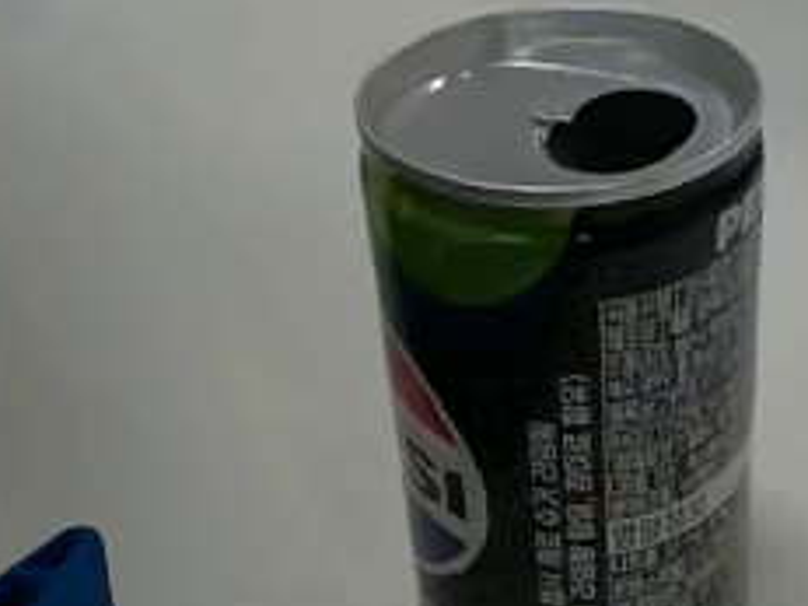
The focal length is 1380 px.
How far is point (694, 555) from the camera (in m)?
0.190
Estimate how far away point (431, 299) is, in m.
0.166
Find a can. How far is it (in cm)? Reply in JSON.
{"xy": [564, 394], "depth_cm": 16.8}
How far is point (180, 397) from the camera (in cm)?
28.5
